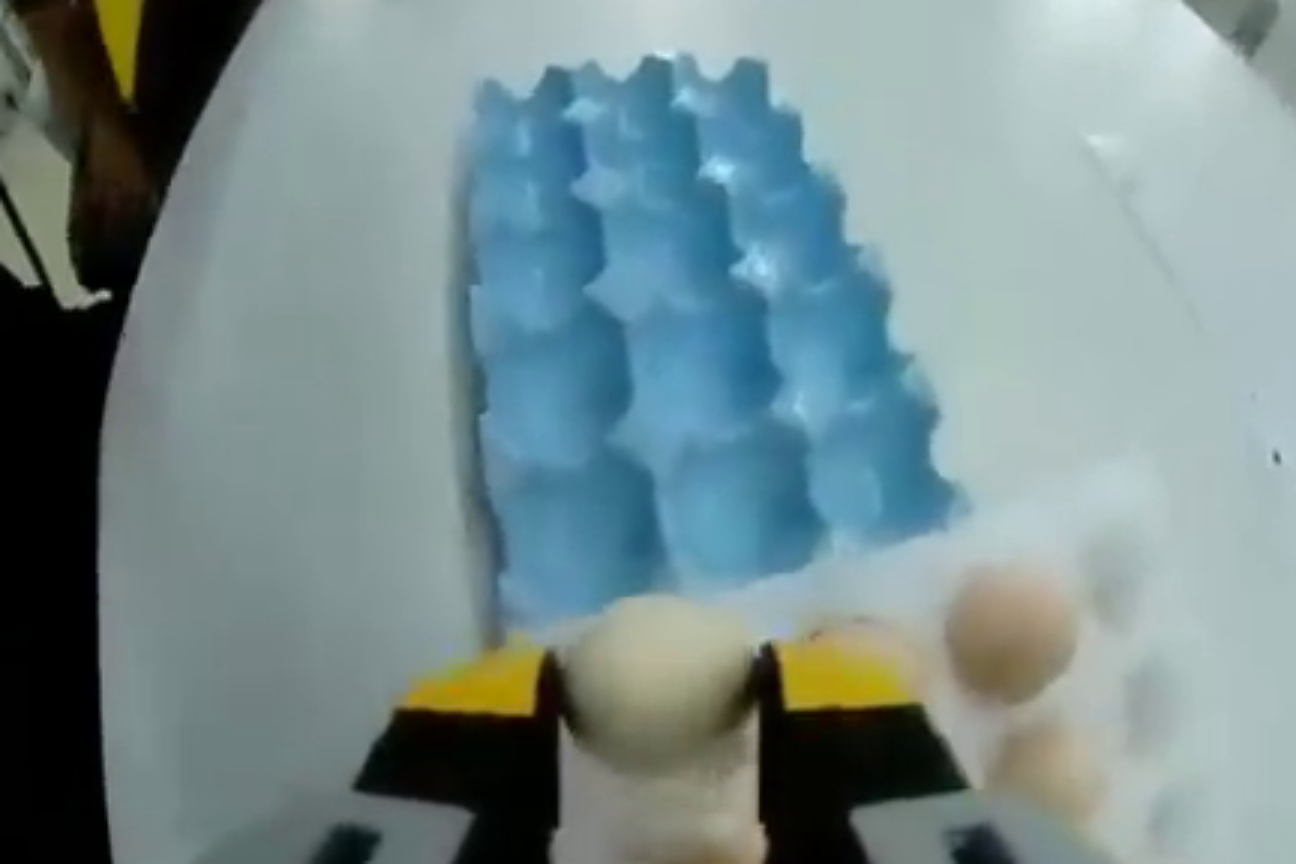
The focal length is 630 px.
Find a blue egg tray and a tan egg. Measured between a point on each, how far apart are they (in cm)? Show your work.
Blue egg tray: pixel (706, 415), depth ≈ 19.7 cm
Tan egg: pixel (1015, 616), depth ≈ 14.5 cm
Offset across the image ≈ 10.0 cm
Depth offset = 19.7 − 14.5 = 5.2 cm
Straight-line distance = √(offset across the image² + depth offset²) = √(10.0² + 5.2²) = 11.3 cm
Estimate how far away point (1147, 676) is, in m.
0.146
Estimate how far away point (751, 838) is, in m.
0.126
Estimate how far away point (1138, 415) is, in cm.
23.1
